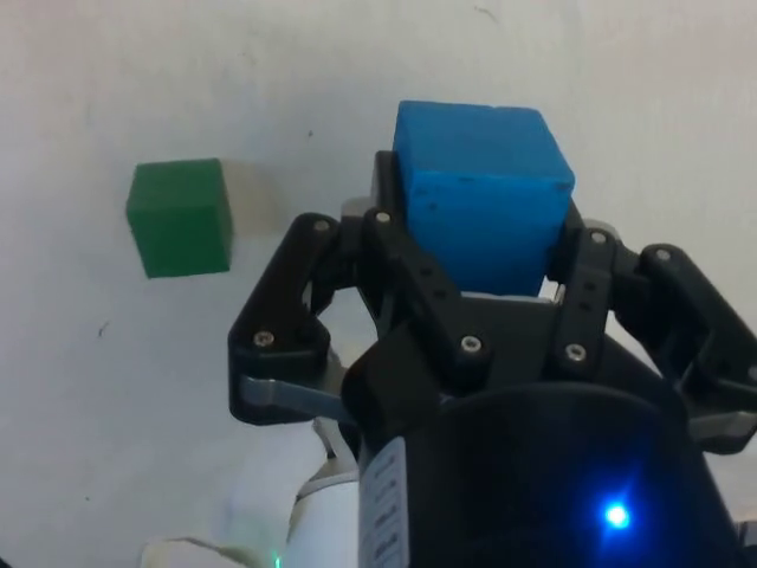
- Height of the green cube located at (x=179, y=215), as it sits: 0.050m
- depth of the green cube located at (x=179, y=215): 0.401m
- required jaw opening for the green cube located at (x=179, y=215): 0.059m
